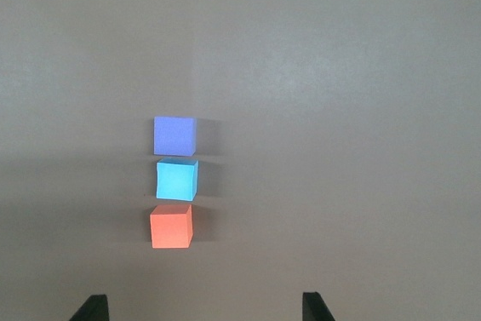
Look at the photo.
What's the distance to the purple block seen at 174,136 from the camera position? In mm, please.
521
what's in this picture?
three coloured blocks, purple-blue, light blue and orange, sit in a line on a plain grey surface, with two dark gripper fingers at the bottom edge.
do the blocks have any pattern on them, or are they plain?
plain, solid colours
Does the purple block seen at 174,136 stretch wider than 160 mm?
No.
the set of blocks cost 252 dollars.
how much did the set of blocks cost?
it cost 252 dollars.
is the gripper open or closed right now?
it's open, with its two fingers spread apart.
